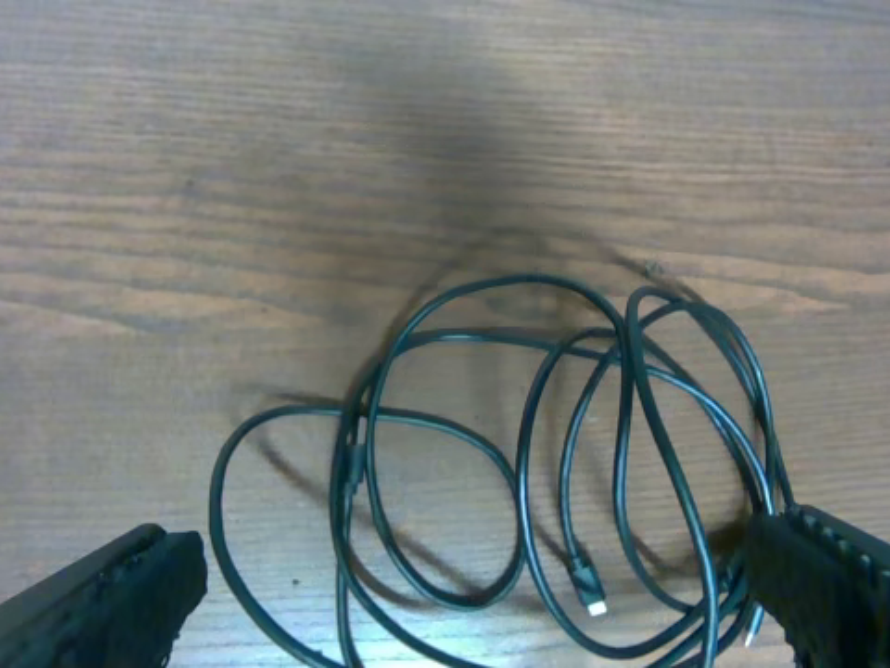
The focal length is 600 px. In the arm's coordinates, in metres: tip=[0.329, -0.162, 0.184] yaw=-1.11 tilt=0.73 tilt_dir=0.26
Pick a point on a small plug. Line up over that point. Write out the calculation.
Small plug: pixel (584, 576)
Spot straight below the gripper: (393, 511)
Error right in the picture ~ 0.089 m
Error up in the picture ~ -0.027 m
Picture right, in the arm's axes = (cos(yaw), sin(yaw)) = (cos(-1.11), sin(-1.11)) = (0.445, -0.896)
Picture up, in the arm's axes = (-sin(yaw), cos(yaw)) = (0.896, 0.445)
Move = error right * picture right + error up * picture up = 0.089 * (0.445, -0.896) + (-0.027) * (0.896, 0.445) = (0.015, -0.092) m
Goal = tip + move = (0.329, -0.162) + (0.015, -0.092) = (0.344, -0.254) m
Length of the move = sqrt(0.015**2 + (-0.092)**2) = 0.093 m
Lined up before the move (within 0.02 m)? 0.093 >= 0.02, so no
